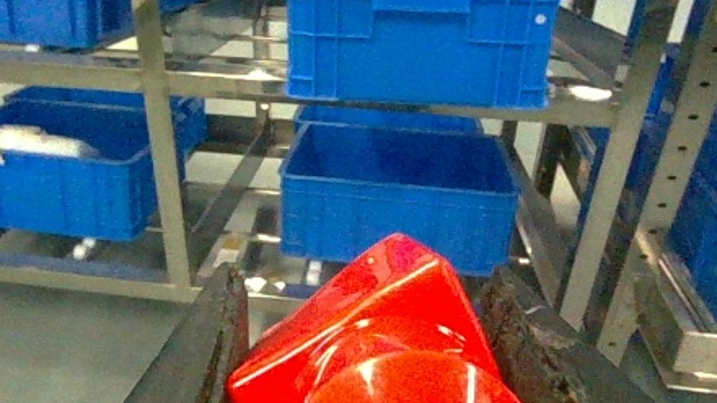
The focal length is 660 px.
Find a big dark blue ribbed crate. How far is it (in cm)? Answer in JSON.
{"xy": [401, 13], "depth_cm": 74.2}
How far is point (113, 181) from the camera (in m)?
1.201
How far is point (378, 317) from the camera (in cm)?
8.2
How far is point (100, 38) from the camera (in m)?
1.015
